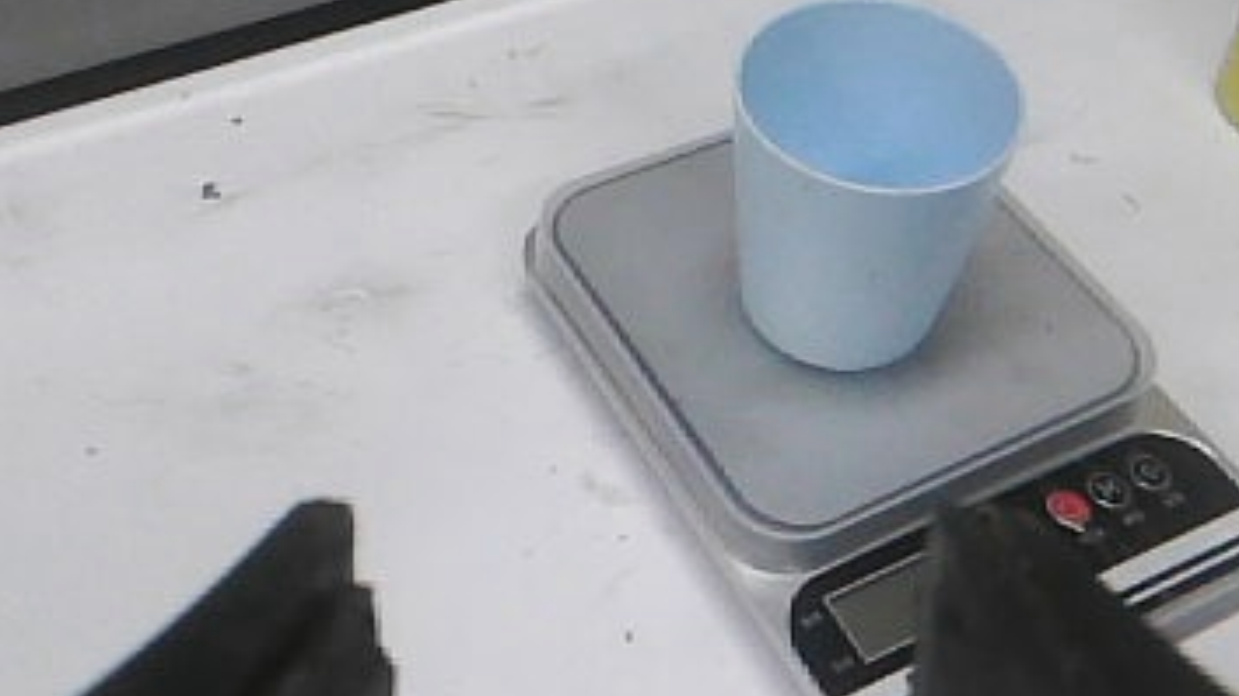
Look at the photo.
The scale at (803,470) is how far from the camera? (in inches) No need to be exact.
18 in

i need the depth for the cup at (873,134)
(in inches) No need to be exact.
19 in

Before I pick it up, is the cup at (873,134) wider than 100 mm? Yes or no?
no

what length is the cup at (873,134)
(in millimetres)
98 mm

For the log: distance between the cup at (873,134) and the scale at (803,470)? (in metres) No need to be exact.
0.10 m

